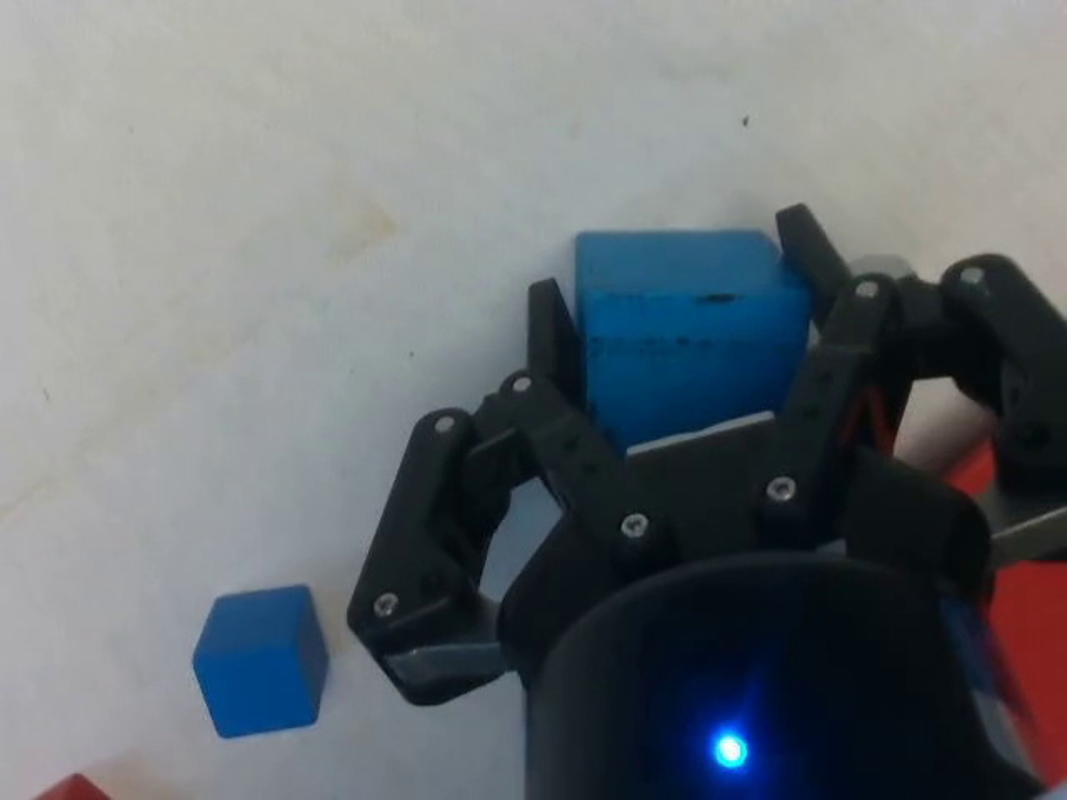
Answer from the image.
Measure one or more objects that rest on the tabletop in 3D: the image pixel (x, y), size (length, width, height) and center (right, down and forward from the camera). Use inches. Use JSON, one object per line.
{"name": "small blue cube", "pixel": [260, 662], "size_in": [1.2, 1.1, 1.2], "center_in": [-3.0, 2.9, 11.6]}

